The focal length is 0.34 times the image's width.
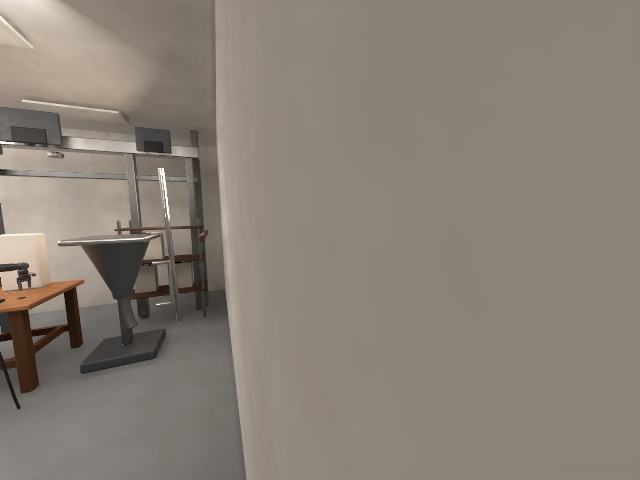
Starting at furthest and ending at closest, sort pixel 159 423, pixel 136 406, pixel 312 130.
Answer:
pixel 136 406 → pixel 159 423 → pixel 312 130

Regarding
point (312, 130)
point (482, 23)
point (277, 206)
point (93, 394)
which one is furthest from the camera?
point (93, 394)

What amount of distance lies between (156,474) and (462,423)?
2.291 metres

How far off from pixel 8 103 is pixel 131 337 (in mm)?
3615

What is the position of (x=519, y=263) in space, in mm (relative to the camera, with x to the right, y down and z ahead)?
(54, 6, 65)

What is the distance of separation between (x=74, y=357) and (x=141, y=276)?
1.180 meters

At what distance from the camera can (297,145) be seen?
230 millimetres

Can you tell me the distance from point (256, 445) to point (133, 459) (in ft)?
5.174

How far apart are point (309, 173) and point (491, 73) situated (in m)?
0.148

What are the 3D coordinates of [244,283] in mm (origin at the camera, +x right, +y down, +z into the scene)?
(-265, 153, 839)

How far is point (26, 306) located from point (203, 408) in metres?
1.882

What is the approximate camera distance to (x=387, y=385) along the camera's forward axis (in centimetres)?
12.1

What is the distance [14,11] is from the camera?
1815 millimetres

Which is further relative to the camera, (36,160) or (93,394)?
(36,160)

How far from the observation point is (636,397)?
0.048 metres

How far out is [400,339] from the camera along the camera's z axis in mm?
110

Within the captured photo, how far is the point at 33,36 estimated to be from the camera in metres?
2.065

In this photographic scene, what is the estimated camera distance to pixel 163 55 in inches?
91.94

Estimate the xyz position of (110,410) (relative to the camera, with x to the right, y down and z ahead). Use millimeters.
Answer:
(-1779, 1448, 2027)

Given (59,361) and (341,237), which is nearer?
(341,237)

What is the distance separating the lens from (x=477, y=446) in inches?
3.10

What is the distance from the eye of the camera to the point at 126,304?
2794 millimetres
